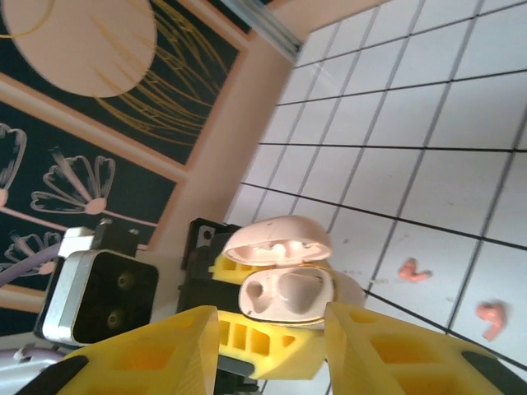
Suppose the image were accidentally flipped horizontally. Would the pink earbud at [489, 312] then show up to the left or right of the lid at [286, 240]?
left
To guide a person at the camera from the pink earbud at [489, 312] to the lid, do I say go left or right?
left
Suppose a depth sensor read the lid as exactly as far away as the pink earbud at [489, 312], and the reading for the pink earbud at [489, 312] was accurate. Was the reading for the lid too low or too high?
too high
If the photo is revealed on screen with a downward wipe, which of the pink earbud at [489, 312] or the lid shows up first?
the lid
